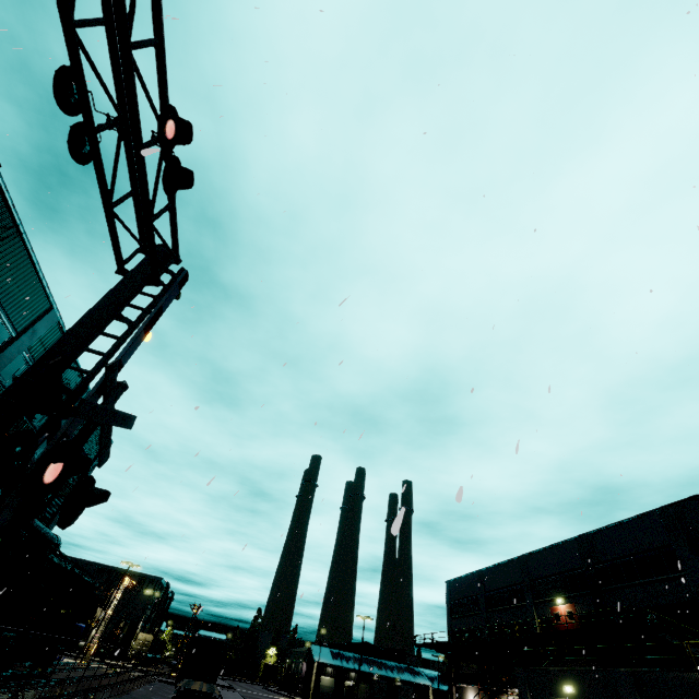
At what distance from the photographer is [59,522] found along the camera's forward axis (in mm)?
4863

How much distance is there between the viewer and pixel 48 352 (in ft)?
19.6

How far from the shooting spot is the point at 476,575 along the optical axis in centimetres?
4288

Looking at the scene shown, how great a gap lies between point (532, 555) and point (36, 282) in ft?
151

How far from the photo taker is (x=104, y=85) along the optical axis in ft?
18.8

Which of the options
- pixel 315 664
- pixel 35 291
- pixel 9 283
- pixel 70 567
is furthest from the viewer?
pixel 315 664

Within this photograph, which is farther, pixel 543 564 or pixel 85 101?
pixel 543 564

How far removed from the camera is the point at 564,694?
20109 mm

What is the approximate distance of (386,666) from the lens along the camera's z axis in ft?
235

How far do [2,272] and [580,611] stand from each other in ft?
148

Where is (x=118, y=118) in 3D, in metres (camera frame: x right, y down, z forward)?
(-4.07, -4.07, 6.16)

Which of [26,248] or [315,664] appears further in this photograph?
[315,664]

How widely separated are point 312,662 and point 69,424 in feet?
297

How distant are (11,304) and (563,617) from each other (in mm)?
45216

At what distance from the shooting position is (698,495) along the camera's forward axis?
2347cm

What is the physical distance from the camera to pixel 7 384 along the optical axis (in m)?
18.4

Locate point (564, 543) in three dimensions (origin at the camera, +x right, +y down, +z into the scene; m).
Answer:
(19.94, 18.01, 32.47)

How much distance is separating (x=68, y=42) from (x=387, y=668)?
96065mm

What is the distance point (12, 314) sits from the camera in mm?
17359

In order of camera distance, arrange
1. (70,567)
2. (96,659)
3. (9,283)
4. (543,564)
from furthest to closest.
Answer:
(96,659) → (543,564) → (70,567) → (9,283)

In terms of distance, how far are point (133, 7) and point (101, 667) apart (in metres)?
54.0

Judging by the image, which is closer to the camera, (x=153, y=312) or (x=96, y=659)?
(x=153, y=312)

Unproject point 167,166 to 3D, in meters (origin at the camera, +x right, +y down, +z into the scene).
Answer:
(-3.19, -3.21, 6.14)
